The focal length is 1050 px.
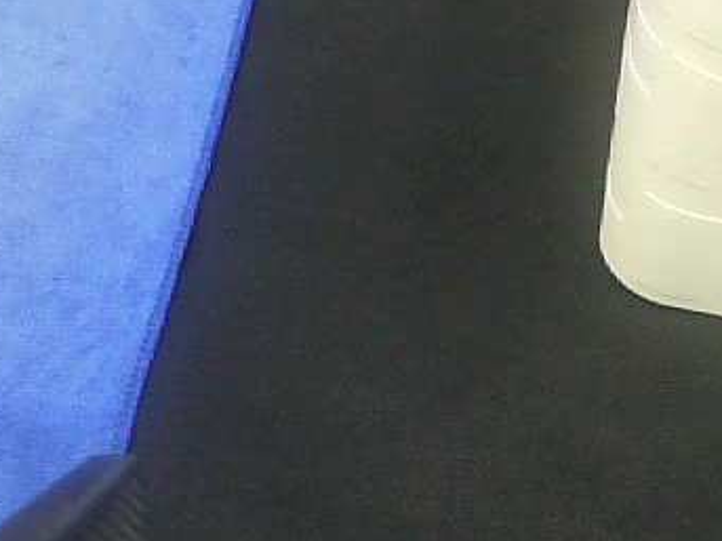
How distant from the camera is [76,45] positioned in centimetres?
52.8

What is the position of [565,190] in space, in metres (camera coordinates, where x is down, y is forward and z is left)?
(-0.036, 0.470, -0.092)

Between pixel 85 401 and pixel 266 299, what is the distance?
0.079m

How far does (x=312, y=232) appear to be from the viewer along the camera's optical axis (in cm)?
45.4

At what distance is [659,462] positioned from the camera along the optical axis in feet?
1.268

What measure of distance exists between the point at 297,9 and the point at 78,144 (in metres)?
0.136

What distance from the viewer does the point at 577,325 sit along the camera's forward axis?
0.424 m

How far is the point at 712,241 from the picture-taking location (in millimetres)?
383

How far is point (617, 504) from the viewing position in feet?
1.234

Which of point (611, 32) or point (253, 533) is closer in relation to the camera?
point (253, 533)

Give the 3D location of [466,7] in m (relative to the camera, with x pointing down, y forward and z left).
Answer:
(-0.138, 0.549, -0.055)

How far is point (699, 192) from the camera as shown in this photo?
1.195 feet

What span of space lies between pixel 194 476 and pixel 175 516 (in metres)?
0.016

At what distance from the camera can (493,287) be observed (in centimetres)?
43.6

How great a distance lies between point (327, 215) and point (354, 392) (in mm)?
91

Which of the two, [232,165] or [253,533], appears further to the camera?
[232,165]

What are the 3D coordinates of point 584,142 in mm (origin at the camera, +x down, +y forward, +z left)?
(-61, 490, -105)

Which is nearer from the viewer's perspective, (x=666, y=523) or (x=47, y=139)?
(x=666, y=523)

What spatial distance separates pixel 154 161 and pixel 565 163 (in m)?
0.186

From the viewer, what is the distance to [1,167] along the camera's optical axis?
1.565 ft

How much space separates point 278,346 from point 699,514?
0.171 m
